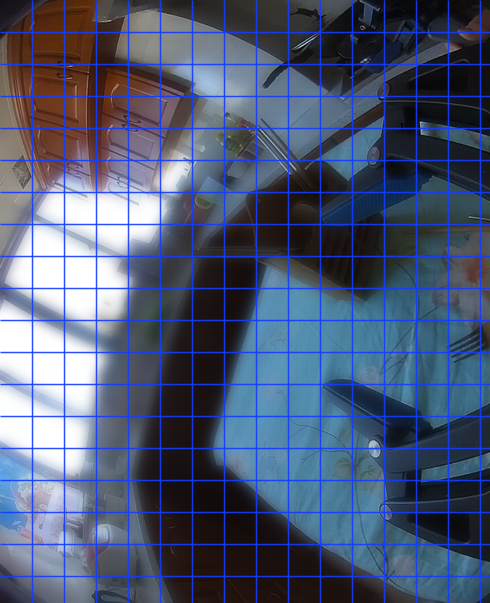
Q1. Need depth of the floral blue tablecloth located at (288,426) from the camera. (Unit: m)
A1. 0.32 meters

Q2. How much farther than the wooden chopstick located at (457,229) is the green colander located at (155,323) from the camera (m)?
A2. 1.21 meters

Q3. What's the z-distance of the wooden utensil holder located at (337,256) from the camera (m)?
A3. 0.27 meters

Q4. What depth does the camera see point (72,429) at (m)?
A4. 1.38 meters

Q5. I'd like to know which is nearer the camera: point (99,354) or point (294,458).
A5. point (294,458)

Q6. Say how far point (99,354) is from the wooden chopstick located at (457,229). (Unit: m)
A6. 1.99 meters

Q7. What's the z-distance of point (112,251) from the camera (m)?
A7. 1.70 meters

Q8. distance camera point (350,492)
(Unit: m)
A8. 0.19 meters

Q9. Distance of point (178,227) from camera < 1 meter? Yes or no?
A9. no

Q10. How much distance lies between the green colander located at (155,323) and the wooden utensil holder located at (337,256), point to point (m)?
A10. 1.32 meters

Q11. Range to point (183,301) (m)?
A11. 1.21 meters

